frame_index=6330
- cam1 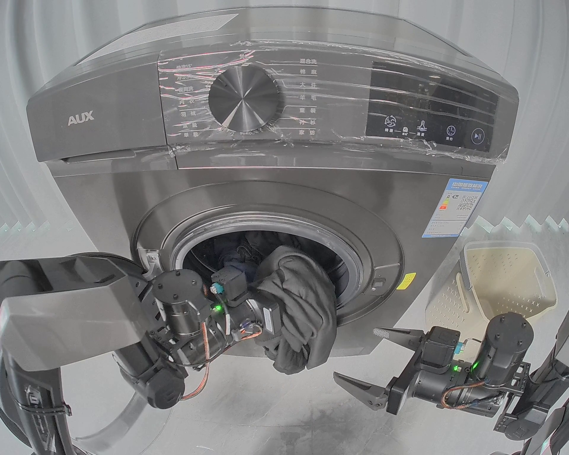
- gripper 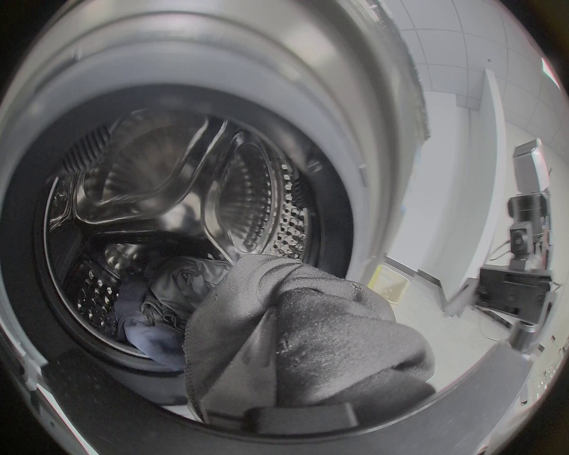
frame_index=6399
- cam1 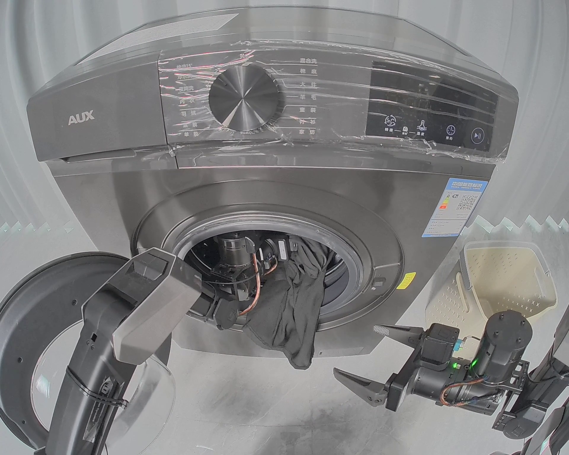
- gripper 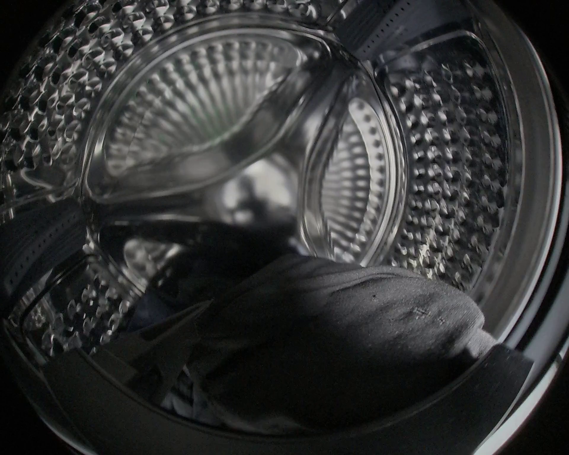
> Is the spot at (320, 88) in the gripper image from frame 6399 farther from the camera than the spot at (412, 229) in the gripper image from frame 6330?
Nope
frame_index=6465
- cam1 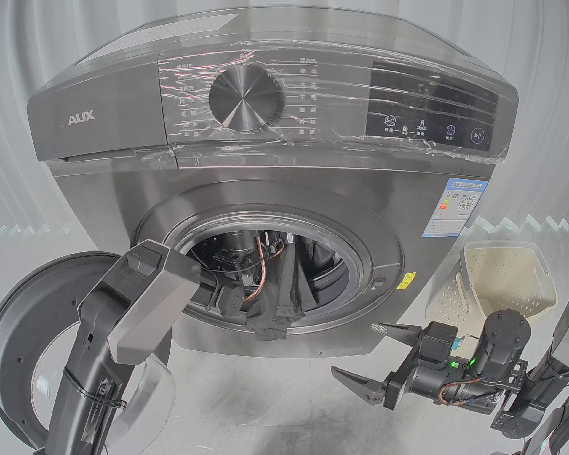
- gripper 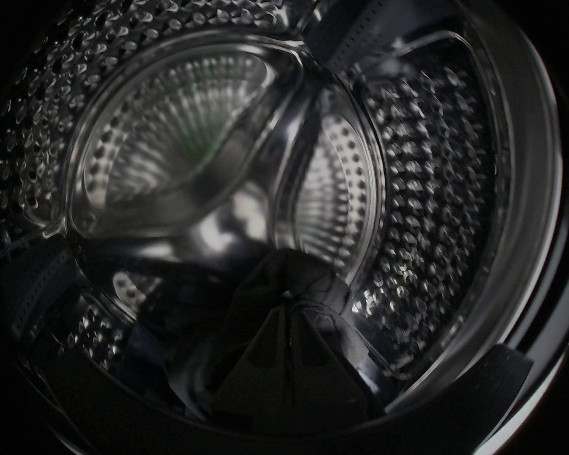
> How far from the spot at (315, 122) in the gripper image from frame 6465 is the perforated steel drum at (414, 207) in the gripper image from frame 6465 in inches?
About 7.3 inches
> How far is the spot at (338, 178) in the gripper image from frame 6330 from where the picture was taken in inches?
About 3.8 inches
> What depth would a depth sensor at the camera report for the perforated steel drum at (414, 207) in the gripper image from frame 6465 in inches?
About 7.2 inches
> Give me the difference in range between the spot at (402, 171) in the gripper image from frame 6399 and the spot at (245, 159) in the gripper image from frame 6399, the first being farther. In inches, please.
About 3.1 inches
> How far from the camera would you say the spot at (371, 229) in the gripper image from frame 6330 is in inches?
About 6.5 inches
